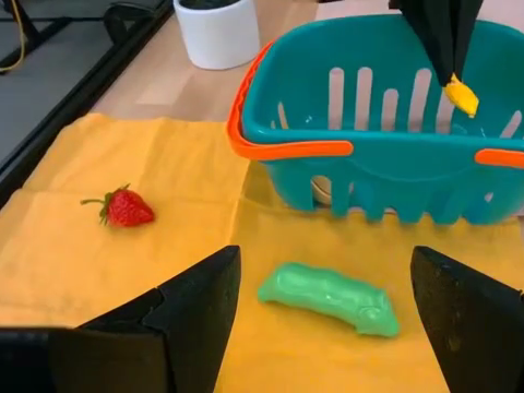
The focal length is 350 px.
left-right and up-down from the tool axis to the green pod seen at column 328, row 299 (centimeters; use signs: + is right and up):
1, -7
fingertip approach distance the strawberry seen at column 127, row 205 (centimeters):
16
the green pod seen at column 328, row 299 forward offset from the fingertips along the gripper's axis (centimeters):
8
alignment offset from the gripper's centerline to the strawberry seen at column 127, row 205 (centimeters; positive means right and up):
-14, -4
